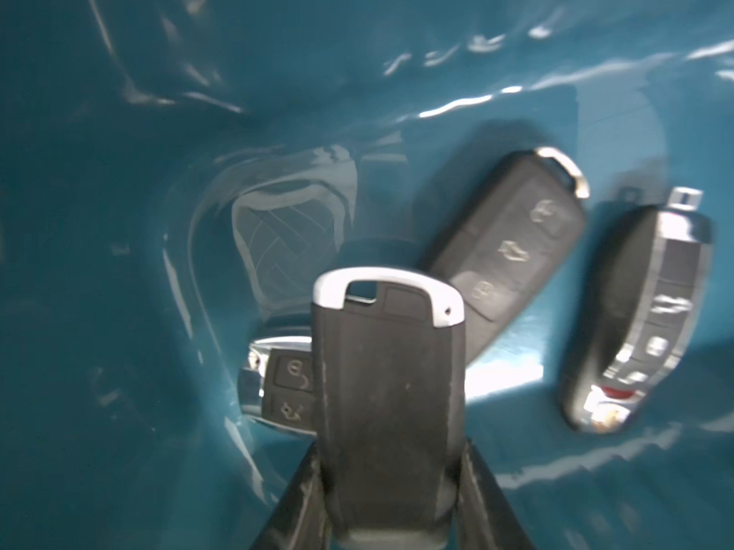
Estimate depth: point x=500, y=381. 11 centimetres
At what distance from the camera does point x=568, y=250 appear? 8 centimetres
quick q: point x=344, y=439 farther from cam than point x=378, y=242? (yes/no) no
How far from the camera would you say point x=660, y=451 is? 12 centimetres
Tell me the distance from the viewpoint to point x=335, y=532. 8 centimetres
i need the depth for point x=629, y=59 8 centimetres
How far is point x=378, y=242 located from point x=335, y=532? 7 centimetres
